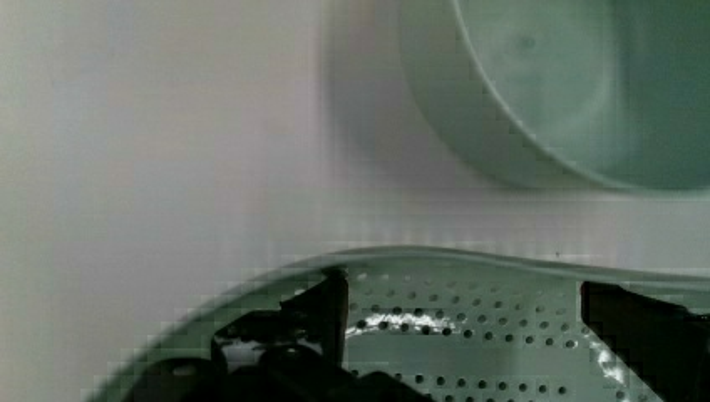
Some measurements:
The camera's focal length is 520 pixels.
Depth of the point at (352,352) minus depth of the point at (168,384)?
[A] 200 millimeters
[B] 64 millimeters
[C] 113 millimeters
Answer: [C] 113 millimeters
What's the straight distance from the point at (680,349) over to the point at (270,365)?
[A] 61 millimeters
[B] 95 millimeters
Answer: [B] 95 millimeters
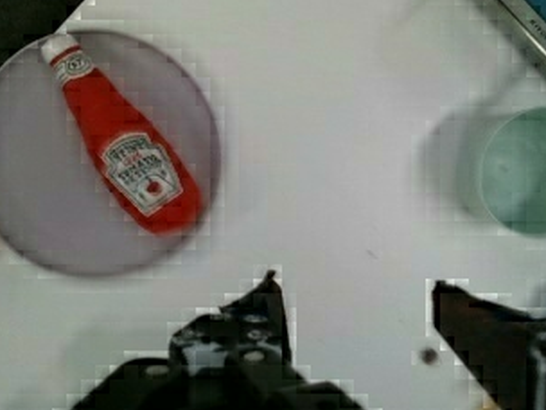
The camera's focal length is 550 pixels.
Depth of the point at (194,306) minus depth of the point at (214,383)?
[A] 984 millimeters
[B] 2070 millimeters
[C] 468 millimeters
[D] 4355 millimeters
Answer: [C] 468 millimeters
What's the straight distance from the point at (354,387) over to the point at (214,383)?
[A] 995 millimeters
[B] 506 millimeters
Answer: [B] 506 millimeters
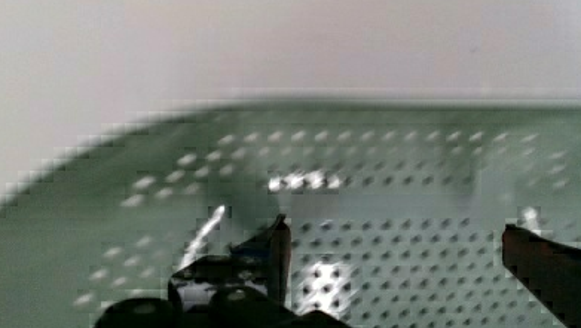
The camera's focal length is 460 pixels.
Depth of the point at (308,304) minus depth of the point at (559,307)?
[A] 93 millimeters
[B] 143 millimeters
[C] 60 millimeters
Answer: [C] 60 millimeters
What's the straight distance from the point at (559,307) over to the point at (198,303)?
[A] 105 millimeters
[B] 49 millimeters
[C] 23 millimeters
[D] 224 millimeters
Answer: [A] 105 millimeters
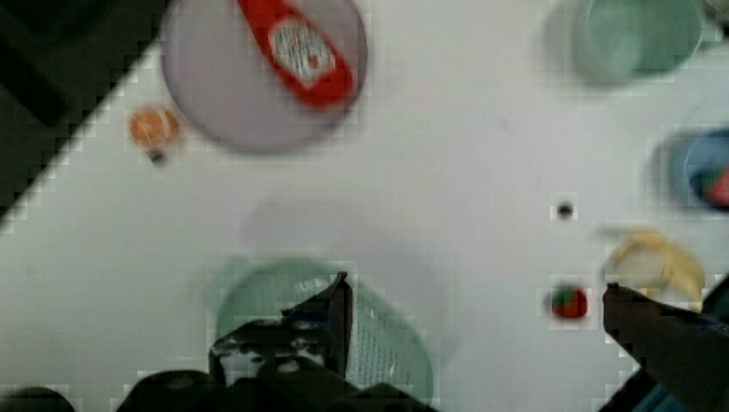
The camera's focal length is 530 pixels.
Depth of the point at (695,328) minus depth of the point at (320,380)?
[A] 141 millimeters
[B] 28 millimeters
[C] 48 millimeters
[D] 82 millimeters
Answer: [B] 28 millimeters
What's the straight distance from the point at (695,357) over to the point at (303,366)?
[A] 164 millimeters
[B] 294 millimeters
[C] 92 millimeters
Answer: [C] 92 millimeters
